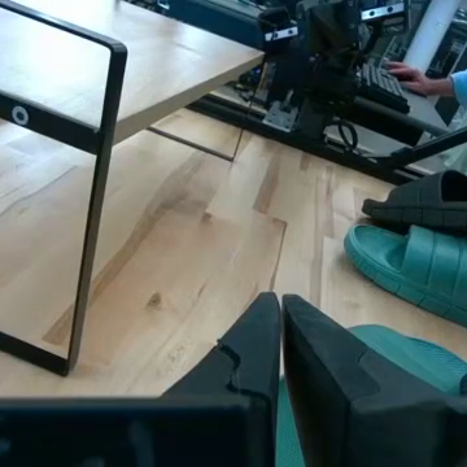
side offset from the fingertips to the black slide near (444, 203):
right 20.2 centimeters
the strap near (444, 258) left/right of gripper:
right
forward reach from fingertips to the black slide near (444, 203):
33.3 centimeters
gripper advance to level with the strap near (444, 258):
29.5 centimeters
